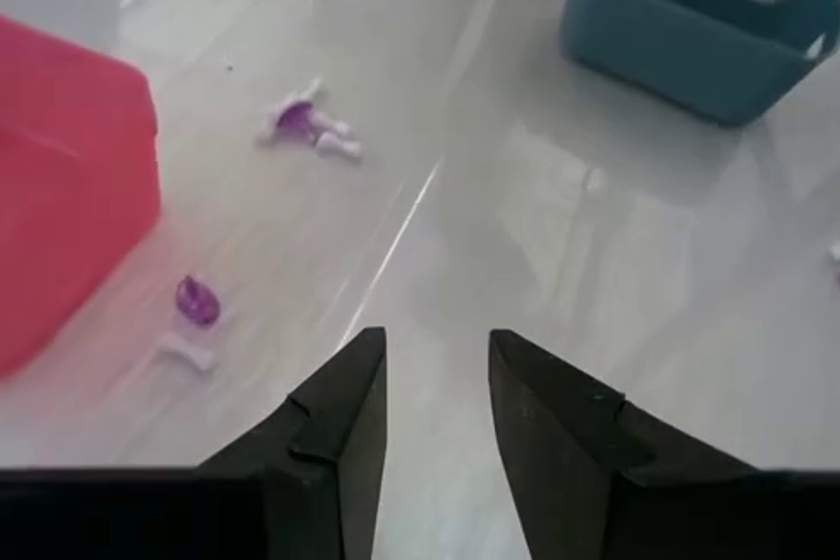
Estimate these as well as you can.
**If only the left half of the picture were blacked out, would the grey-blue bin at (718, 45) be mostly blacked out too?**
no

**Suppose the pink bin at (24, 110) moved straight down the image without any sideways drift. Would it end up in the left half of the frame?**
yes

